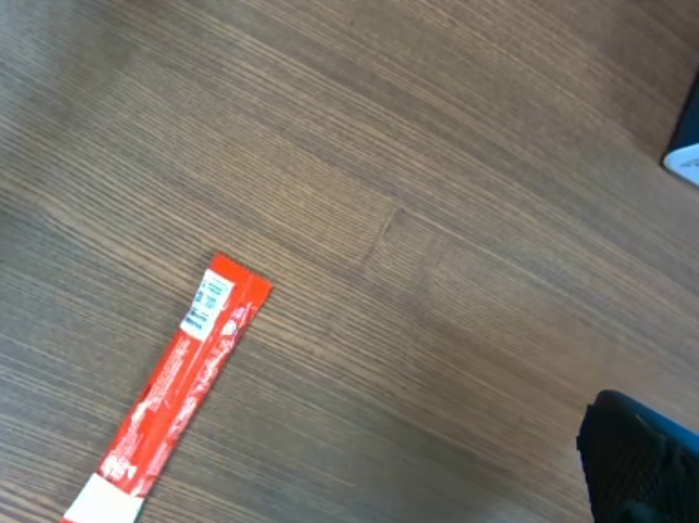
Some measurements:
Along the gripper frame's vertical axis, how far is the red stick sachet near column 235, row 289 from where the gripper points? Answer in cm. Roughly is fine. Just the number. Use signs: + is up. -10
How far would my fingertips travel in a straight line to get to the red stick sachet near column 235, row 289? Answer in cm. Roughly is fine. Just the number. 22
